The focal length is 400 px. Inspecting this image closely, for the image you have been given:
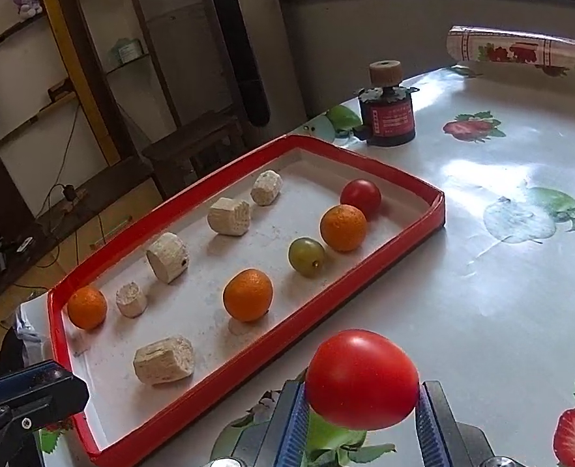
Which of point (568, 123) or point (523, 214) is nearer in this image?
point (523, 214)

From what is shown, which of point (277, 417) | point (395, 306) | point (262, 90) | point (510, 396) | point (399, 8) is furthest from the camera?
point (262, 90)

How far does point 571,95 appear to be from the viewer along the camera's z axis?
0.45m

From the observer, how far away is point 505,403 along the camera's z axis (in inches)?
6.79

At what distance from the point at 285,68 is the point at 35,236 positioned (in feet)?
4.88

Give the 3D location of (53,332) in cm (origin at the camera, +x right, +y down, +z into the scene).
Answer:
(-19.5, 7.1, 28.1)

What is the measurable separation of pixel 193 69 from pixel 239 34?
0.35 m

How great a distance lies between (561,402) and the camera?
0.16 m

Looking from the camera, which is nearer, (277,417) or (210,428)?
(277,417)

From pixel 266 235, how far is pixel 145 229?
123mm

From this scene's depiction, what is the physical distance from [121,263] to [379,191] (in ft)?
0.81

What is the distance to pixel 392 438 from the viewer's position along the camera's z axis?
0.589ft

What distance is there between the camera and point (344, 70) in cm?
194.0

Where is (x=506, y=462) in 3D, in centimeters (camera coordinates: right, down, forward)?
(4.6, 4.9, 6.7)

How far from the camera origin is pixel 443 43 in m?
1.41

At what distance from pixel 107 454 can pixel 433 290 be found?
0.747 ft

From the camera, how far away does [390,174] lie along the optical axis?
1.078 ft

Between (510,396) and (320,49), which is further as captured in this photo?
(320,49)

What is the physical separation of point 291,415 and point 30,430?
133mm

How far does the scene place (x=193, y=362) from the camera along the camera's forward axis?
0.25m

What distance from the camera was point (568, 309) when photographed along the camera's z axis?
20.2 centimetres

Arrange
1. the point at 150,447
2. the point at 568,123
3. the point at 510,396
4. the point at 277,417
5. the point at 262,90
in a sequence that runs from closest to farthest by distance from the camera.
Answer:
the point at 277,417 → the point at 510,396 → the point at 150,447 → the point at 568,123 → the point at 262,90

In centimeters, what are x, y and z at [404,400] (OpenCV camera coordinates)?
(3.3, 4.8, 10.5)
